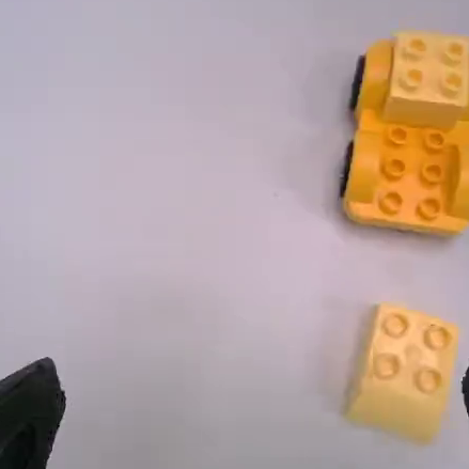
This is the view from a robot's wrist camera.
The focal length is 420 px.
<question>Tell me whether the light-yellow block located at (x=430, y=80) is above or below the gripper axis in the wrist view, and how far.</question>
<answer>Up: 0.05 m.</answer>
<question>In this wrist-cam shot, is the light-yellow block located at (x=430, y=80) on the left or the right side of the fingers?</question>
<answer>Right.</answer>
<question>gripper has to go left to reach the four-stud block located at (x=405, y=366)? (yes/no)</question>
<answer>No.</answer>
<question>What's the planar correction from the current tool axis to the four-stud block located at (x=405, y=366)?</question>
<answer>Right: 0.05 m; down: 0.04 m.</answer>
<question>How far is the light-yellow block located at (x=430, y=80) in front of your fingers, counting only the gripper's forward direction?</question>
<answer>0.11 m.</answer>
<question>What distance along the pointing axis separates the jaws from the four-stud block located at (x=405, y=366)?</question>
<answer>0.05 m.</answer>
